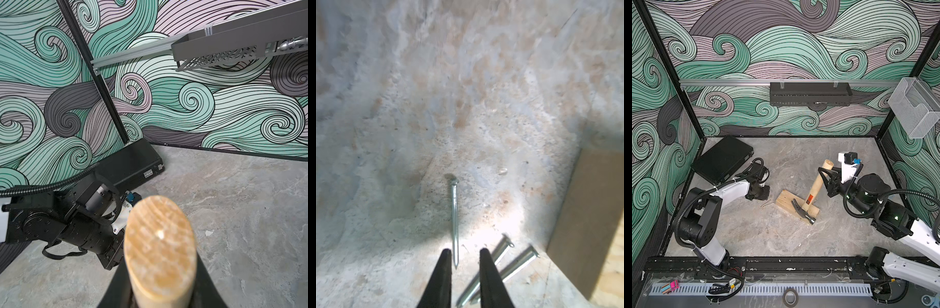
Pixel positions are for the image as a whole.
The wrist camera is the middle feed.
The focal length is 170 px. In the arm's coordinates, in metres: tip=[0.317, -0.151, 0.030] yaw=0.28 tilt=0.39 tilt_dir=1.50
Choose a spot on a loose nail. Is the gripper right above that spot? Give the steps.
Loose nail: at (454, 218)
Spot straight below the gripper: (460, 232)
Error right in the picture ≈ -0.004 m
Error up in the picture ≈ 0.009 m
Picture right, in the arm's axes = (cos(yaw), sin(yaw)) = (cos(0.28), sin(0.28)) = (0.961, 0.276)
Picture up, in the arm's axes = (-sin(yaw), cos(yaw)) = (-0.276, 0.961)
Move = error right × picture right + error up × picture up = -0.004 × (0.961, 0.276) + 0.009 × (-0.276, 0.961) = (-0.006, 0.008) m
New position = tip + move = (0.317, -0.151) + (-0.006, 0.008) = (0.311, -0.143) m
Length of the move = √((-0.006)² + 0.008²) = 0.010 m
Lined up (within 0.02 m)? 0.010 < 0.02, so yes
